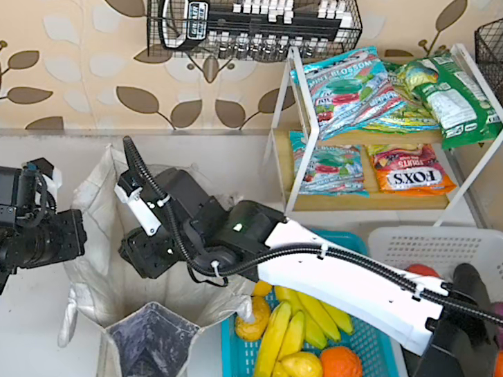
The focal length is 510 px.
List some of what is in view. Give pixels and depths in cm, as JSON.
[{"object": "red Fox's candy bag", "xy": [405, 171], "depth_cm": 91.3}, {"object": "white wire shelf rack", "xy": [368, 133], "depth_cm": 76.6}, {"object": "black tool set in basket", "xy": [249, 26], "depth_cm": 85.3}, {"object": "orange fruit", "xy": [337, 364], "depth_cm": 81.9}]
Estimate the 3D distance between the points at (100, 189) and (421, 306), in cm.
48.8
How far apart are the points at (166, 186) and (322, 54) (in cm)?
46.3
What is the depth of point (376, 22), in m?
1.03
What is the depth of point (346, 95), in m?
0.76
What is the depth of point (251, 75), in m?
1.14
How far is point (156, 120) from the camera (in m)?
1.24
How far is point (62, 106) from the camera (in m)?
1.20
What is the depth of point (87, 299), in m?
0.70
